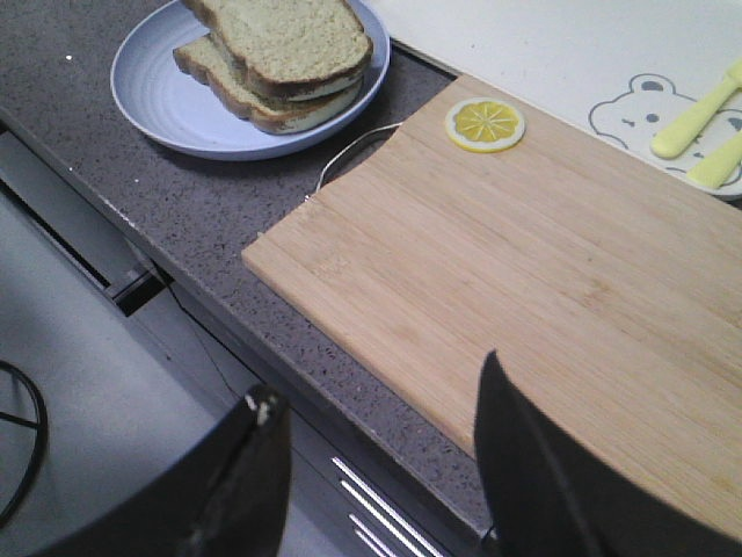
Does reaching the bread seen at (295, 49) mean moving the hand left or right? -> left
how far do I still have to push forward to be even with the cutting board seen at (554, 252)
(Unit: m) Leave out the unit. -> 0.241
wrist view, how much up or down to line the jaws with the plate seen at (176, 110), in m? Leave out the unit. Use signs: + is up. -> 0.024
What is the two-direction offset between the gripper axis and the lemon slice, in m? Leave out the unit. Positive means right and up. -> (0.080, 0.020)
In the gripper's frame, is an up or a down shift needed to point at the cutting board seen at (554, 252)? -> down
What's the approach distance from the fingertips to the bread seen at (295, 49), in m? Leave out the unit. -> 0.361
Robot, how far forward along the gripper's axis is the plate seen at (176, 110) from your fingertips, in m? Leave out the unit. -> 0.390
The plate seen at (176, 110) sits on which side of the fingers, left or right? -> left
